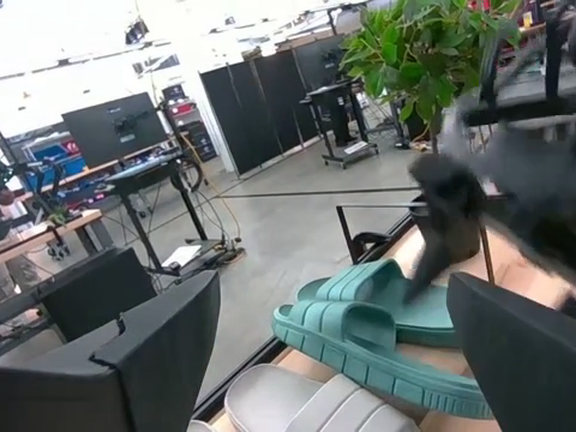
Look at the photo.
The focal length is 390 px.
Q: Could you estimate how far the spot at (431, 373) is from the camera in m?
A: 0.31m
Q: Out of the spot at (529, 363) and the spot at (95, 227), which is closer in?
A: the spot at (529, 363)
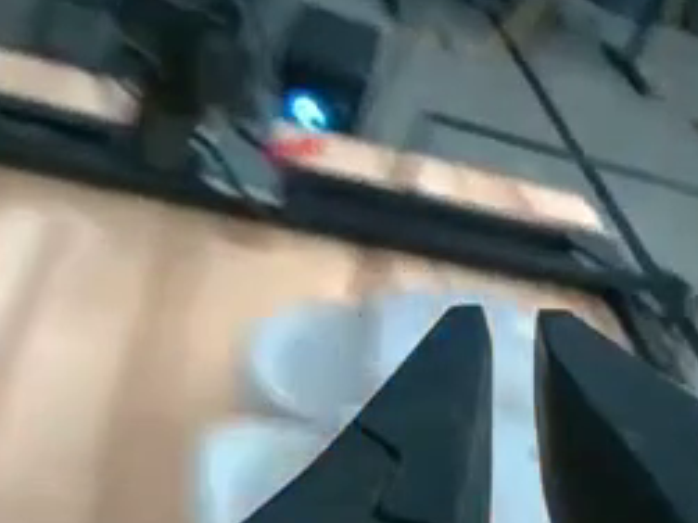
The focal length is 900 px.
Q: Could you estimate how far the spot at (34, 404) is from the camera in m?
A: 0.48m
Q: Out of the spot at (190, 201) and the spot at (479, 70), which is closer in?
A: the spot at (190, 201)
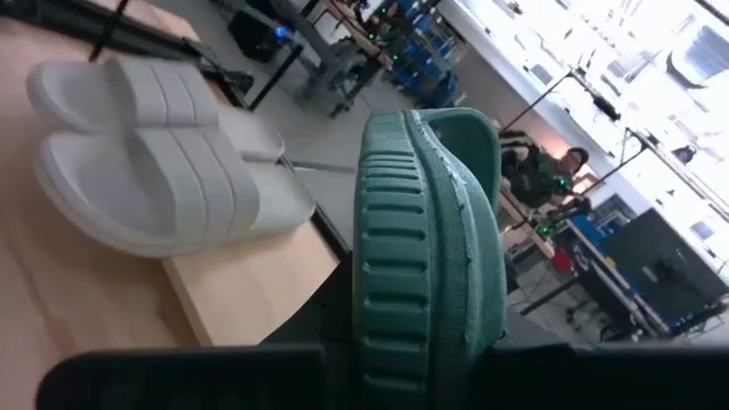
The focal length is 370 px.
Q: Could you estimate how far the spot at (690, 108) is from the camera in m?
A: 3.60m
